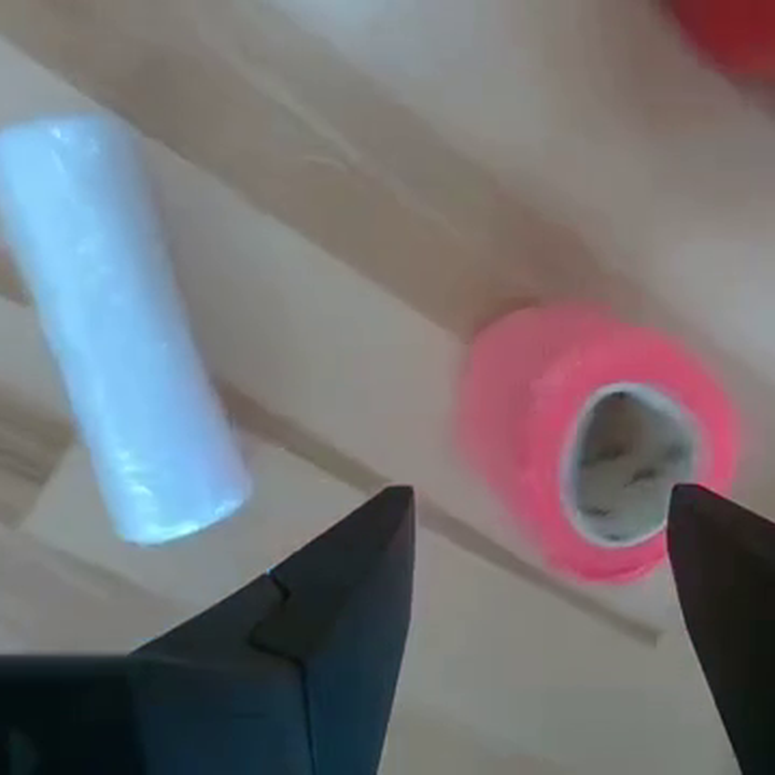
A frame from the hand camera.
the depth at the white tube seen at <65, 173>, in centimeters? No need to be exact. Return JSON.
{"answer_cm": 12}
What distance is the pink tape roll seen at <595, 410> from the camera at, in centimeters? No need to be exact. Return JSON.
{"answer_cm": 13}
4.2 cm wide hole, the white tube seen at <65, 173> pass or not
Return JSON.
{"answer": true}
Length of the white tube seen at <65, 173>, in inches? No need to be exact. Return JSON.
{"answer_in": 3}
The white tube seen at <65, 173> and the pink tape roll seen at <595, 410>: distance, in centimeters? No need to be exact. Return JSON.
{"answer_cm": 10}
